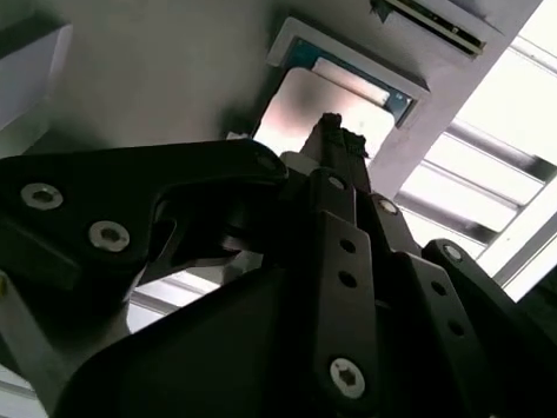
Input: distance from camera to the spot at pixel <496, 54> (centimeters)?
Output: 16.1
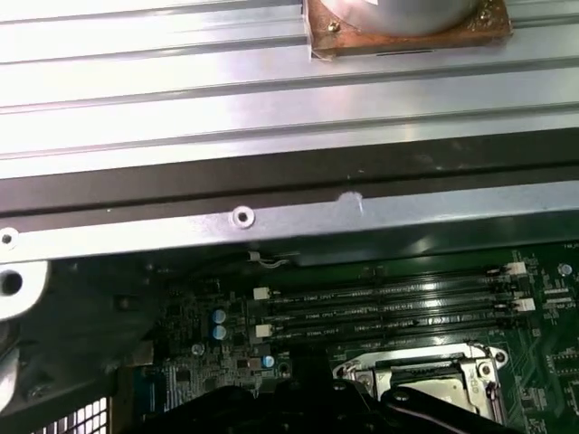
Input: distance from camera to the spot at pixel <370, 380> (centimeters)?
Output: 20.1
